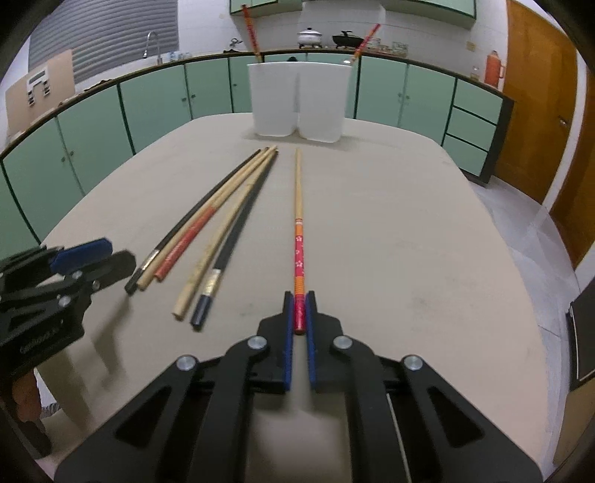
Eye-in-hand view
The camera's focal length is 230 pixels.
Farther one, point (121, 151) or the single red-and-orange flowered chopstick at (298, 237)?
Point (121, 151).
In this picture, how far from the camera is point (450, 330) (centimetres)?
11.4 cm.
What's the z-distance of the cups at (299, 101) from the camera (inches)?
11.6 in.
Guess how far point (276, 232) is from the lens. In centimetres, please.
17.5 cm.
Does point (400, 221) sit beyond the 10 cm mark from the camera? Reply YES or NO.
YES.
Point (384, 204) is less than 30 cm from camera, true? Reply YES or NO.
YES.
